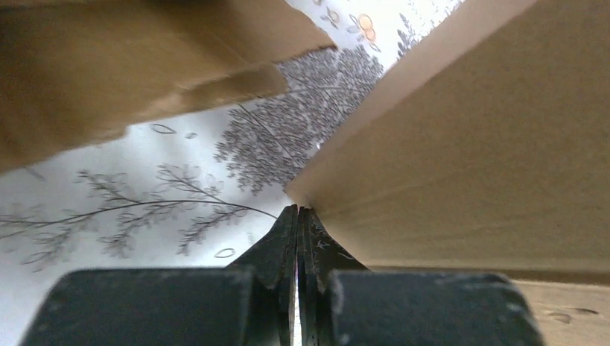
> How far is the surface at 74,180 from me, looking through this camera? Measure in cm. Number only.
11.1
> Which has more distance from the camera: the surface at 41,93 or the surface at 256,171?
surface at 256,171
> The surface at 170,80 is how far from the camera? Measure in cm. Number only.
7.5
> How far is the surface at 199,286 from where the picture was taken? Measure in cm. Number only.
3.2
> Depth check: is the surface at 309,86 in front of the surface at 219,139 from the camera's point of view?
No
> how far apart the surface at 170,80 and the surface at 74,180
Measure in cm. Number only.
6.5
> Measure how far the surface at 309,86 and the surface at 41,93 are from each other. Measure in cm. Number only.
12.0
